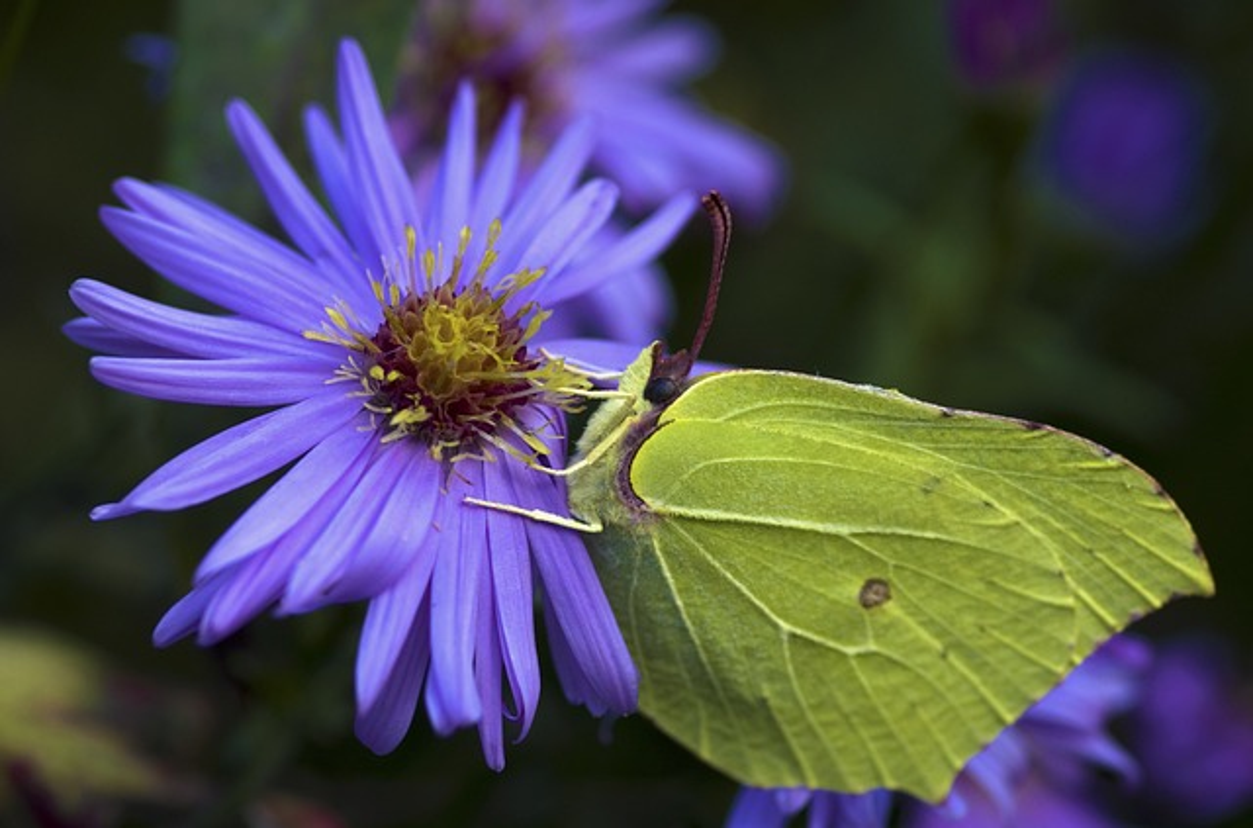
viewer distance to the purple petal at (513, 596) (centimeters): 11.3
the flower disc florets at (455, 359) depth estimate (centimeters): 12.0
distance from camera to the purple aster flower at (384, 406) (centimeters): 11.9
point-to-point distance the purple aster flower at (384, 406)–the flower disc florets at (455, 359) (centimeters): 0.4
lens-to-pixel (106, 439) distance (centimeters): 13.6
